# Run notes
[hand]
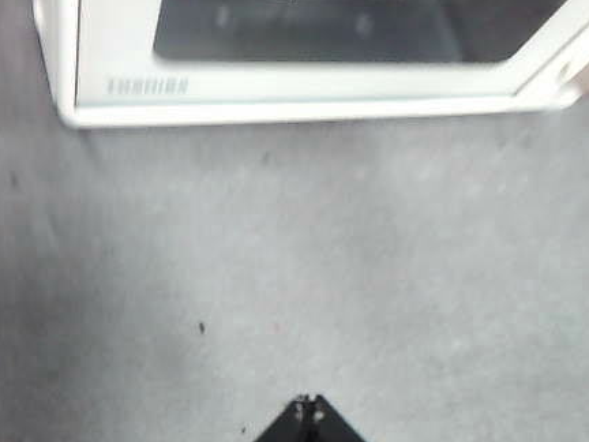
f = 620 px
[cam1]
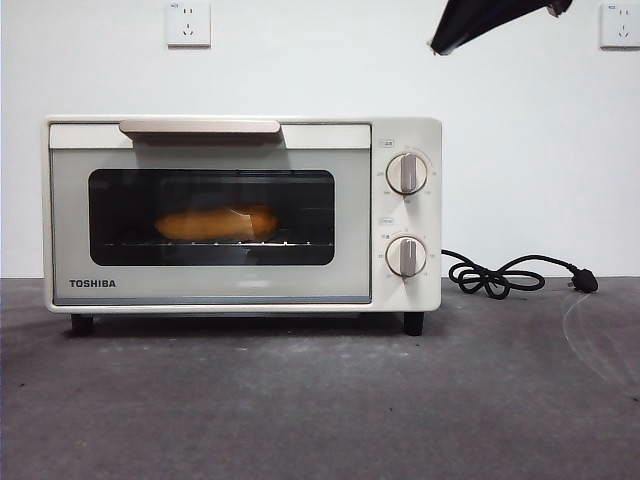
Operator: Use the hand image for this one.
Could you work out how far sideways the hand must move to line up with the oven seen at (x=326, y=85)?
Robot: Around 0.009m right.
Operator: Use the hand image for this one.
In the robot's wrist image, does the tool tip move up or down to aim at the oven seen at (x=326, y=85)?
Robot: Head up to aim at the oven seen at (x=326, y=85).
